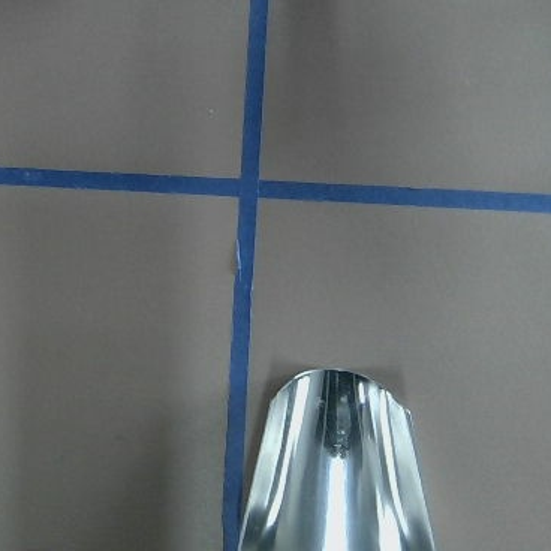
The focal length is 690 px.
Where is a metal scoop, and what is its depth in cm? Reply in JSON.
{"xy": [337, 487], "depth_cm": 35.5}
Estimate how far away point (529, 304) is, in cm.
37.2
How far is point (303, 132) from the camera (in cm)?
38.5
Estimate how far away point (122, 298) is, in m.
0.384
